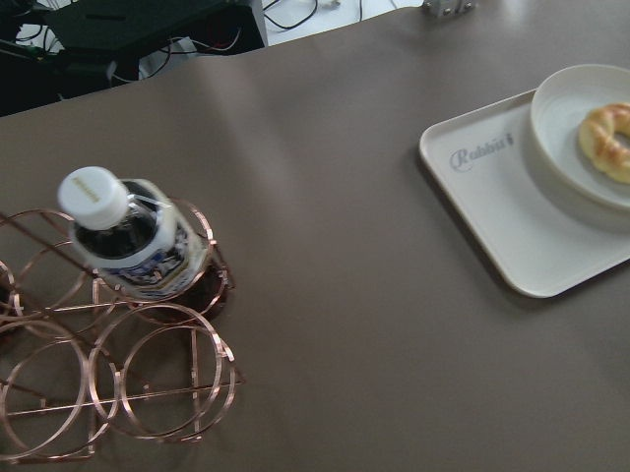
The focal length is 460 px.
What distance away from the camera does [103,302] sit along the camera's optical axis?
43.0 centimetres

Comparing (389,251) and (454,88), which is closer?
(389,251)

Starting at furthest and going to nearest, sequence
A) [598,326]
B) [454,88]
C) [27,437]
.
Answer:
1. [454,88]
2. [598,326]
3. [27,437]

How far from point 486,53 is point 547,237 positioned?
0.258 meters

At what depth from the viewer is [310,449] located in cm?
38.3

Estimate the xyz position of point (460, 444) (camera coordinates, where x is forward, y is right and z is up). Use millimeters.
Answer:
(387, 122, -175)

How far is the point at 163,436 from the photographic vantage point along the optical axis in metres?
0.382

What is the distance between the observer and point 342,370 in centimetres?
41.1

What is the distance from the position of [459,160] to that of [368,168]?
0.331ft

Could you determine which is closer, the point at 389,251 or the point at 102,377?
the point at 102,377

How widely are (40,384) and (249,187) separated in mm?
265

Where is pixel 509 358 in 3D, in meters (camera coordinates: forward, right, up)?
(0.418, 0.177, -0.110)

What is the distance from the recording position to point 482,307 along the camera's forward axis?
43.8 cm

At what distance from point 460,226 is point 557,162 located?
12.3cm

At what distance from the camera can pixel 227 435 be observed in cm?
38.6

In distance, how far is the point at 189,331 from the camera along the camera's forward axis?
422mm

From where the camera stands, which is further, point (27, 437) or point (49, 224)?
point (49, 224)

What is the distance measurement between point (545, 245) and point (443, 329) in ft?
0.471

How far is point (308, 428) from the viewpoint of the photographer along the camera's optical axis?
39.0 cm

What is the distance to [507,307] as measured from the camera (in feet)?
1.440

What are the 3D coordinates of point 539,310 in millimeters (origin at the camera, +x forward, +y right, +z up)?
(438, 215, -69)

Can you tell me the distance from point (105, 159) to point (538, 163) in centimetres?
47.5

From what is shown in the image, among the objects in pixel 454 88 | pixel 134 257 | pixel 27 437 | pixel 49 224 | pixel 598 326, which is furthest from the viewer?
pixel 454 88
